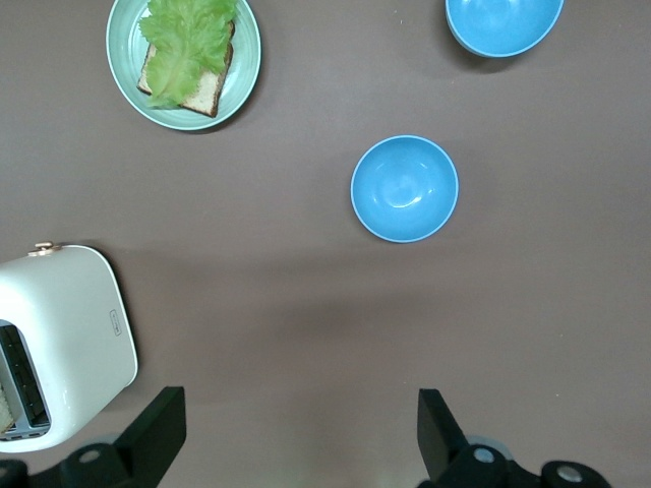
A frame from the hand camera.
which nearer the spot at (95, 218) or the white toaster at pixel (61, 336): white toaster at pixel (61, 336)
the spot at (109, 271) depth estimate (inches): 22.2
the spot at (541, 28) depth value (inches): 18.4
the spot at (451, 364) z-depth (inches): 23.4
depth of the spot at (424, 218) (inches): 20.9
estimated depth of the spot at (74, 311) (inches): 18.8
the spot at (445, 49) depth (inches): 20.0
